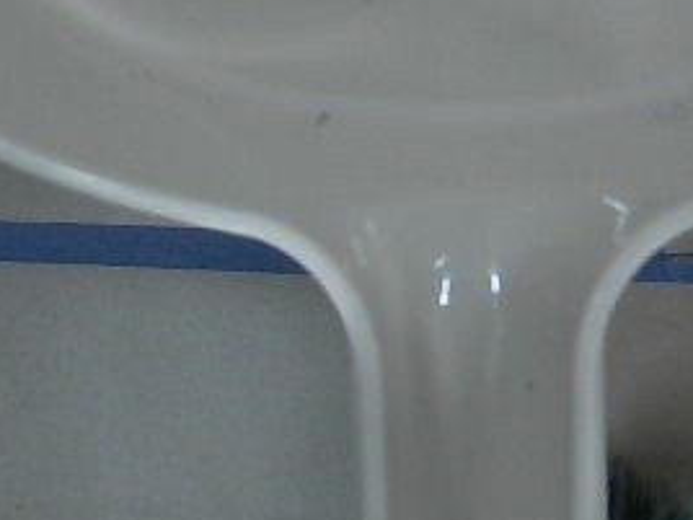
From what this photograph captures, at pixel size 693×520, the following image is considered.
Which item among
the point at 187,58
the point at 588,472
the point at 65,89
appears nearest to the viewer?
the point at 588,472

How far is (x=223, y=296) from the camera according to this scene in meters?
0.27

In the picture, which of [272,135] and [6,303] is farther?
[6,303]

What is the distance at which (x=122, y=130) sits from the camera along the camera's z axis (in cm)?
18.4

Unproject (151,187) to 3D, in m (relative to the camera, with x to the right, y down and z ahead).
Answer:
(-0.027, -0.010, 0.168)

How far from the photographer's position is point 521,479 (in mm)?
153

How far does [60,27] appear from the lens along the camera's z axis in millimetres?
206

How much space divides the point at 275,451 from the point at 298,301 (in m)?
0.04

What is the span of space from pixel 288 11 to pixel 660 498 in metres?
0.14

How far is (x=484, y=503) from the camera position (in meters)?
0.15

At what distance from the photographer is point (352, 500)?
11.36 inches

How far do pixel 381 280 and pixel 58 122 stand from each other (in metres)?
0.06

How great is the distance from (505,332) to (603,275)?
0.02m

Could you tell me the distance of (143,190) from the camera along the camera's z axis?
16.8 centimetres

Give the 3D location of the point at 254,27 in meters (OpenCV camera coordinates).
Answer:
(-0.016, -0.041, 0.215)

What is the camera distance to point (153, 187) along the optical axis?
0.17 m

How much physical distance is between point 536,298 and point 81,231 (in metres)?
0.14

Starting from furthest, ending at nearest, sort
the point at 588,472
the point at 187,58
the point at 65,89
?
the point at 187,58 > the point at 65,89 > the point at 588,472

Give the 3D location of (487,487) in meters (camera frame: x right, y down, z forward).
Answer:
(0.018, 0.029, 0.153)

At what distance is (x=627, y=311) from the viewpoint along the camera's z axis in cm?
25.8

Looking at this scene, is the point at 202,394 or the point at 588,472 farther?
the point at 202,394

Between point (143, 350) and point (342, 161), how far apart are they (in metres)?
0.11
